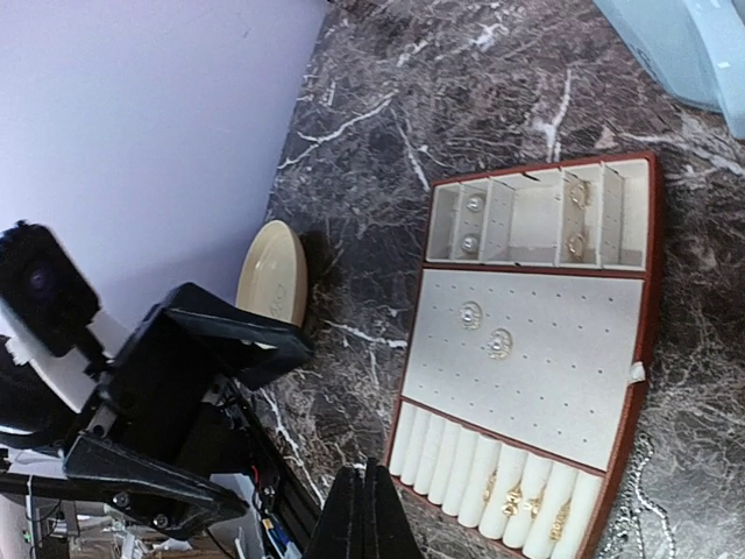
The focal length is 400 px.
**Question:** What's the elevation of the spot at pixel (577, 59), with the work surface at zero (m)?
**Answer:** Its height is 0.000 m.

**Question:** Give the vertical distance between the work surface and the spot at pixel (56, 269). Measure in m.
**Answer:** It's 0.235 m up.

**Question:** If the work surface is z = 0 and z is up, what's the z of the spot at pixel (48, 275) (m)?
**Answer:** It's 0.238 m up.

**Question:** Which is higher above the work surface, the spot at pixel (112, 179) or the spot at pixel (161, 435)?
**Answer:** It's the spot at pixel (112, 179).

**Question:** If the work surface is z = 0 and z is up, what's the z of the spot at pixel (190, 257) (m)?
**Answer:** Its height is 0.094 m.

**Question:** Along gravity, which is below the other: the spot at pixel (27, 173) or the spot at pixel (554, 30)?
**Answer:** It's the spot at pixel (554, 30).

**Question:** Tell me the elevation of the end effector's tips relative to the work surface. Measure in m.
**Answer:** The tips are 0.144 m up.

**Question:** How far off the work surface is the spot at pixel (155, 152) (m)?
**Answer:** Its height is 0.191 m.

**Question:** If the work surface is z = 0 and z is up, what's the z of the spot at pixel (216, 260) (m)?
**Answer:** Its height is 0.049 m.

